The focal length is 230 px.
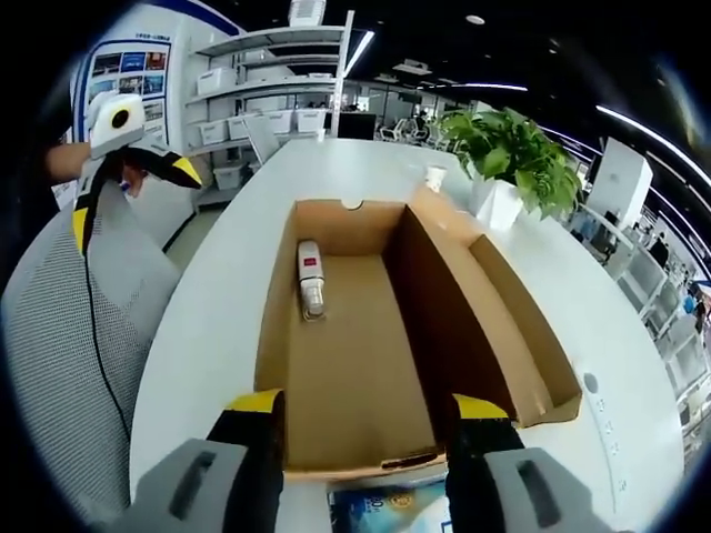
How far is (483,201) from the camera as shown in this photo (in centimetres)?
49.8

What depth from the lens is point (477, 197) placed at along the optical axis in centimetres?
52.0

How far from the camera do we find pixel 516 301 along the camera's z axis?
279 mm

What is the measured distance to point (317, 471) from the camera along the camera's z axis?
3.23 inches

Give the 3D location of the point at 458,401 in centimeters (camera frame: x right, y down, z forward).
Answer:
(4.3, 5.3, 9.3)

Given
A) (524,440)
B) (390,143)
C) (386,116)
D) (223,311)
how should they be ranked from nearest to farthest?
(524,440) → (223,311) → (390,143) → (386,116)

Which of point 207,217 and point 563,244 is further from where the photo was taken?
point 207,217

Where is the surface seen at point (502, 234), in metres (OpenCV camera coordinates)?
(0.338, -0.129, 0.500)

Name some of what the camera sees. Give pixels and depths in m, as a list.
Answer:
- red tag [310, 262]: 0.281 m

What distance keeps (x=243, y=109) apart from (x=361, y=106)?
3.149m

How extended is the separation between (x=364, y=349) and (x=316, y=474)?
0.160 metres

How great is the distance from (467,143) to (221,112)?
2.937 meters

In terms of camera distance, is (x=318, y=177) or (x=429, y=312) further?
(x=318, y=177)

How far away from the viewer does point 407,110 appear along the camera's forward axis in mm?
4461

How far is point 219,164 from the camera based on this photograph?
195.8cm

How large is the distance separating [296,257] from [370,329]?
0.444 feet

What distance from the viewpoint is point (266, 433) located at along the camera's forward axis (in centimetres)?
7.0

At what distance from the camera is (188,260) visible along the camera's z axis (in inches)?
55.09
